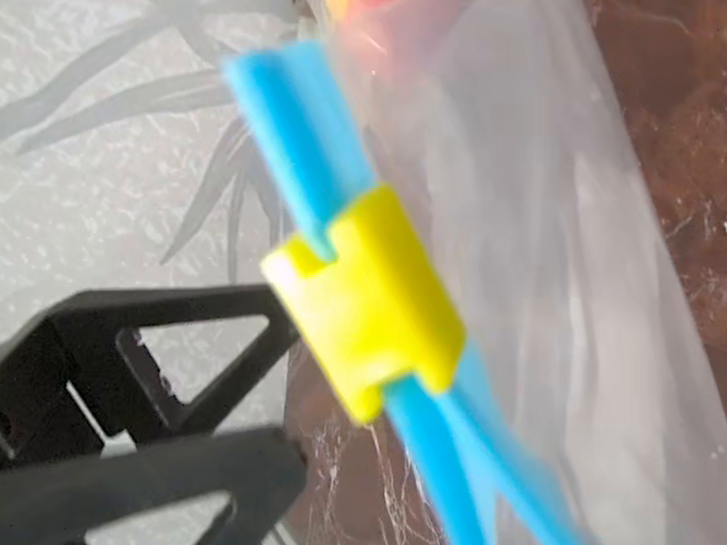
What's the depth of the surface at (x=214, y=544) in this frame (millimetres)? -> About 157 mm
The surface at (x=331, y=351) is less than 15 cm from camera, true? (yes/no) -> Yes
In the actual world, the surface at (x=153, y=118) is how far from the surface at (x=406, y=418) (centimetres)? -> About 64.1 cm
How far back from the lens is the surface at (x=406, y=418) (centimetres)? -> About 7.7 cm
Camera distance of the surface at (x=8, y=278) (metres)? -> About 0.651 m
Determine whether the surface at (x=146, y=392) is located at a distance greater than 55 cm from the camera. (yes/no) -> No
